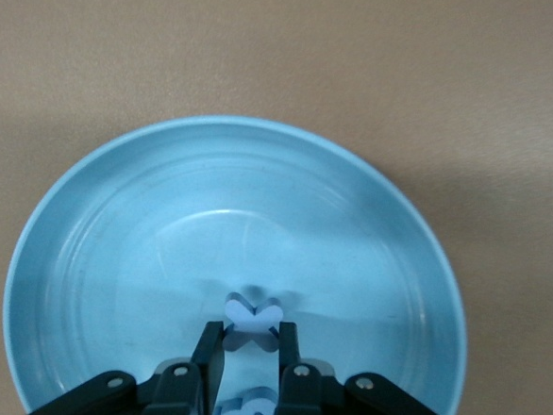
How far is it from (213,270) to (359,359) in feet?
0.266

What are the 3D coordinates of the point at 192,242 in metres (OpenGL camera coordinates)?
(-0.040, -0.017, -0.170)

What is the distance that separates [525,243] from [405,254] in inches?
2.35

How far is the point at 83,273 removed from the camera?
17.3 cm

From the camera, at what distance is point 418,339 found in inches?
6.23

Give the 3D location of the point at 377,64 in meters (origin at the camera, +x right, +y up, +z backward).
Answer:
(0.043, 0.061, -0.158)

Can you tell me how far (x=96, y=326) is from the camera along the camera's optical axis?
0.178 meters

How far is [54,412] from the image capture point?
94 mm

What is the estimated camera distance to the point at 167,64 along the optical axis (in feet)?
0.539

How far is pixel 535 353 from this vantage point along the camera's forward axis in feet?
0.563

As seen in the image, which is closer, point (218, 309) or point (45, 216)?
point (45, 216)

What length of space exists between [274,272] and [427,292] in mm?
67

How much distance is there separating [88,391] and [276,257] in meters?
0.090

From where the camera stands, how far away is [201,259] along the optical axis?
0.562 feet

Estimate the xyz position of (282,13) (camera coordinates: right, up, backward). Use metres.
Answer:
(0.003, 0.083, -0.158)

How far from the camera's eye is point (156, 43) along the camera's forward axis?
16.3 cm

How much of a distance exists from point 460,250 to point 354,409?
0.317 ft

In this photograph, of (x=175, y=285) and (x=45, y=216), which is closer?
(x=45, y=216)

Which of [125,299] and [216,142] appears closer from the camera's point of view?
[216,142]

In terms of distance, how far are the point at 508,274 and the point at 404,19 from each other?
0.123m

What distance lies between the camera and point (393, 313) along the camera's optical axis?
16.4 cm
